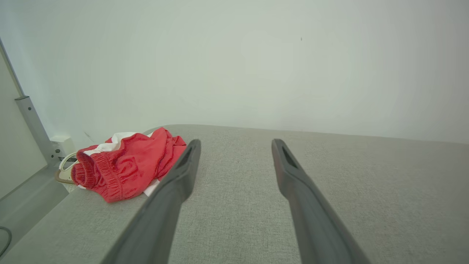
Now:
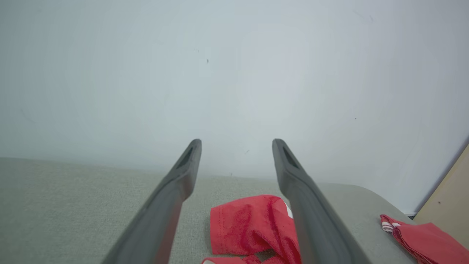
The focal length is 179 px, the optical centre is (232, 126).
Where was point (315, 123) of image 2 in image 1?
[414, 73]
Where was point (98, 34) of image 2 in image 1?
[217, 41]
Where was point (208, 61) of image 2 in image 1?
[297, 38]
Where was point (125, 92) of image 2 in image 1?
[238, 78]
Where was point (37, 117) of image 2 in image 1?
[187, 106]
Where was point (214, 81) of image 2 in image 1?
[304, 54]
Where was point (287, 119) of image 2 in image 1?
[381, 75]
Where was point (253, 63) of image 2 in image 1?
[338, 29]
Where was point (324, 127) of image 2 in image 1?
[426, 75]
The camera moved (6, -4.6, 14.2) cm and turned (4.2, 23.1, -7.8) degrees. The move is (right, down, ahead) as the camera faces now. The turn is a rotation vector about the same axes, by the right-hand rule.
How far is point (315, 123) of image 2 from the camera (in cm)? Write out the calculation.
Same point in image 1: (414, 73)
Lens distortion: too large to triangulate
Estimated depth ≈ 58.0 cm
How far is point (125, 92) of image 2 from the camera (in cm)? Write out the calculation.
Same point in image 1: (238, 78)
Lens distortion: small
With the camera's turn undone = (238, 78) rotated by (-4.2, -23.1, 7.8) degrees = (170, 86)
Parallax in x = 170 - 125 = 45 px
Pixels from centre = 170 - 232 = -62 px
Depth = (focal length × move right - pixels from centre × move ahead) / parallax = (179 × 6 - (-62) × 14.2) / 45 = (1074 - (-880.4)) / 45 = 1954.4 / 45 = 43.4 cm
